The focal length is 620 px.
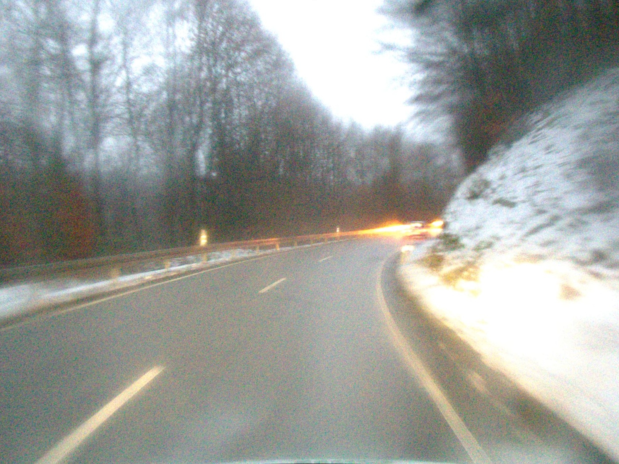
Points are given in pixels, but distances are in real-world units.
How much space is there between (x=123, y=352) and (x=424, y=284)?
29.1ft

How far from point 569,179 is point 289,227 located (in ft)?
141

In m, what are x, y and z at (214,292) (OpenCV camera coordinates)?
(-2.19, 1.33, 14.46)

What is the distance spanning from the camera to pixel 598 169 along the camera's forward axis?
1181cm

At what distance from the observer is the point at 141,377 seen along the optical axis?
20.8 feet

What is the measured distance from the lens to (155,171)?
103 feet

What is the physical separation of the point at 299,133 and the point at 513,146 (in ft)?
94.4

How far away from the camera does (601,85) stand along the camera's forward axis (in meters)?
14.1

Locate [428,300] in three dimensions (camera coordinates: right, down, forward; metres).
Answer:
(2.37, 1.30, 12.51)

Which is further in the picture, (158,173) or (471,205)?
(158,173)

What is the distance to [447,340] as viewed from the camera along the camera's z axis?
8842 mm

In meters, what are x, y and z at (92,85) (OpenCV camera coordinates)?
(-12.06, -7.77, 34.71)

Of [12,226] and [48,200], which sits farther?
[48,200]

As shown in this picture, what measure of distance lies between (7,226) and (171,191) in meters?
14.5

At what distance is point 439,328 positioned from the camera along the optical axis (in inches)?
393

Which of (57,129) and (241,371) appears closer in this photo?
(241,371)

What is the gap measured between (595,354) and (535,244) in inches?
159

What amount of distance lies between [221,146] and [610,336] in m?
36.8

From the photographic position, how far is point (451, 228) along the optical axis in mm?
16565

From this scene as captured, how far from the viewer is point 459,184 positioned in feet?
62.6

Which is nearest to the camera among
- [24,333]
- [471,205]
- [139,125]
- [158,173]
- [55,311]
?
[24,333]

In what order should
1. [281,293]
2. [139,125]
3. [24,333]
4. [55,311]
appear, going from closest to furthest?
[24,333] → [55,311] → [281,293] → [139,125]

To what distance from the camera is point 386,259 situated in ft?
90.2
